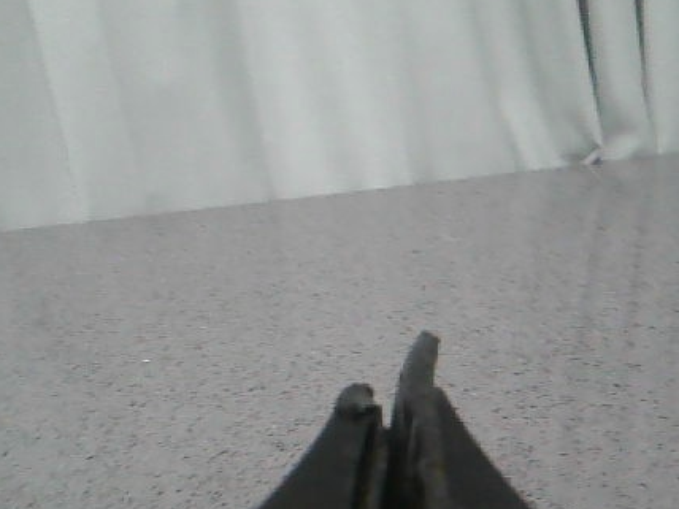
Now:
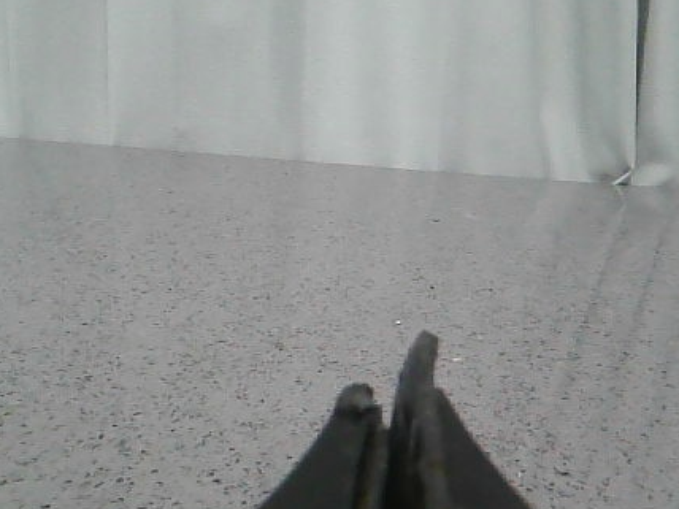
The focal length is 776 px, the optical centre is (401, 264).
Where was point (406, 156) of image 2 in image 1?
[376, 174]
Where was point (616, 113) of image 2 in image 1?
[574, 93]
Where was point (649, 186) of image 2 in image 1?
[621, 158]
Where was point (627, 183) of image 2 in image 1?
[598, 159]
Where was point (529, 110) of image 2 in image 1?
[488, 106]
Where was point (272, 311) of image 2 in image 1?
[265, 395]
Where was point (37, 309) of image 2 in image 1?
[38, 442]
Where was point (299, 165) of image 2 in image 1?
[272, 205]
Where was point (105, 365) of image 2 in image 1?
[112, 496]
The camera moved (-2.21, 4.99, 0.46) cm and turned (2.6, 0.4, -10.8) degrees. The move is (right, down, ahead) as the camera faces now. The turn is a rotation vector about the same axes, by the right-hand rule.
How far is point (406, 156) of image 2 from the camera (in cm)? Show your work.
Match in image 1: (376, 174)
Lens distortion: small
Without the rotation = (376, 174) rotated by (-2.6, -0.4, 10.8) degrees = (385, 206)
Parallax in y = 206 - 156 = 50 px
Pixels from centre = 206 - 264 = -58 px
Depth = (focal length * move down - pixels from centre * move ahead) / parallax = (776 * 4.99 - (-58) * 0.46) / 50 = (3872.24 - (-26.68)) / 50 = 3898.92 / 50 = 78.0 cm
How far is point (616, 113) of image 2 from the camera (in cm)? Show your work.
Match in image 1: (574, 93)
Lens distortion: small
Without the rotation = (574, 93) rotated by (-2.6, -0.4, 10.8) degrees = (592, 164)
Parallax in y = 164 - 113 = 51 px
Pixels from centre = 164 - 264 = -100 px
Depth = (focal length * move down - pixels from centre * move ahead) / parallax = (776 * 4.99 - (-100) * 0.46) / 51 = (3872.24 - (-46)) / 51 = 3918.24 / 51 = 76.8 cm
